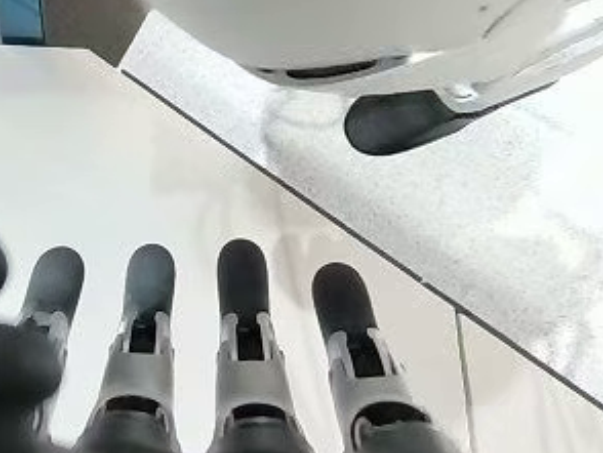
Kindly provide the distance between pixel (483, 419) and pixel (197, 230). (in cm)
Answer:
~19 centimetres
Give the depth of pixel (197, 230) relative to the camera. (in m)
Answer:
~0.36 metres
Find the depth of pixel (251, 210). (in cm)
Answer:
~43 centimetres
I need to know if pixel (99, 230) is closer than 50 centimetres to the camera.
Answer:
yep
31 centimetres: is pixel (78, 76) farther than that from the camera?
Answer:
yep
